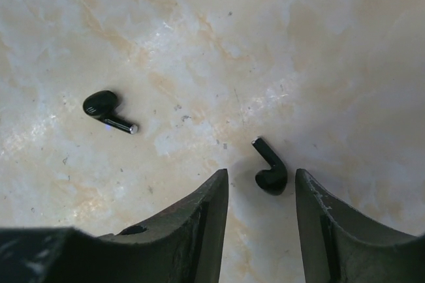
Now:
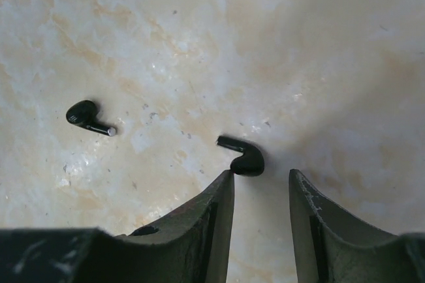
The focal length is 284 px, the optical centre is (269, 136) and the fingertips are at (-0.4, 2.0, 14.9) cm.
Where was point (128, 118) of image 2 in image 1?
[155, 117]
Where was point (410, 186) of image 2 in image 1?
out of view
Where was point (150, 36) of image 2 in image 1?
[196, 33]
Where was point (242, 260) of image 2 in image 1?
[263, 279]
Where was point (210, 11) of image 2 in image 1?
[271, 20]
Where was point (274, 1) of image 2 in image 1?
[343, 24]
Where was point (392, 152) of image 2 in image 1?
out of view
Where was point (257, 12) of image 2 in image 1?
[323, 31]
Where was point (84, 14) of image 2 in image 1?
out of view
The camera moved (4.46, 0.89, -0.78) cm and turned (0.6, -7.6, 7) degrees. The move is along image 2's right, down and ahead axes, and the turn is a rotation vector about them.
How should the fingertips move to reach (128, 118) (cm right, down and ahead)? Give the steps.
Same point in image 1: (155, 117)
Lens distortion: small
With the camera's turn undone = (155, 117) rotated by (-0.6, 7.6, -7) degrees = (196, 132)
Shift in x = 196 − 128 = 68 px
Pixels from centre = 196 − 269 = -73 px
Depth = (focal length × move right − pixels from centre × move ahead) / shift = (284 × 4.46 − (-73) × (-0.78)) / 68 = (1266.64 − 56.94) / 68 = 1209.7 / 68 = 17.8 cm
Right of the camera ≈ -9.0 cm
Down from the camera ≈ -1.2 cm
Offset = (right, down, depth) − fingertips = (-9.0, -1.2, 17.8) − (-0.4, 2.0, 14.9) = (-8.6, -3.2, 2.9) cm
Between the fingers? no
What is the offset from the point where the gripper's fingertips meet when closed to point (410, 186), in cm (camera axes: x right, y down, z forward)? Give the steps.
Same point in image 1: out of view, so can't triangulate
Depth ≈ 13.6 cm
Right of the camera = (x − centre x) × depth / focal length = (410 − 269) × 13.6 / 284 = 6.8 cm
Down from the camera = (y − centre y) × depth / focal length = (186 − 136) × 13.6 / 284 = 2.4 cm
Offset = (right, down, depth) − fingertips = (6.8, 2.4, 13.6) − (-0.4, 2.0, 14.9) = (7.2, 0.4, -1.3) cm
Between the fingers? no
